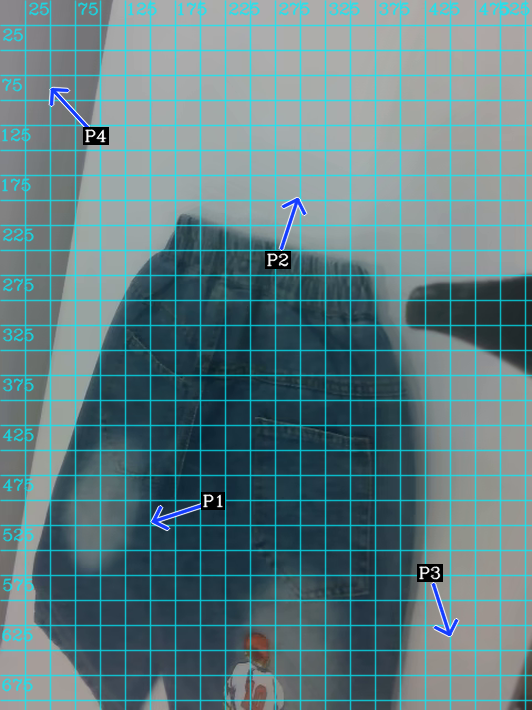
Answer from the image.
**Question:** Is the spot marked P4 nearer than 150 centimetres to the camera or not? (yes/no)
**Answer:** yes

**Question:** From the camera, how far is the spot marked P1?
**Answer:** approximately 64.2 centimetres

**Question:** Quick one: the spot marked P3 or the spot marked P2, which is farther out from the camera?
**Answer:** the spot marked P2

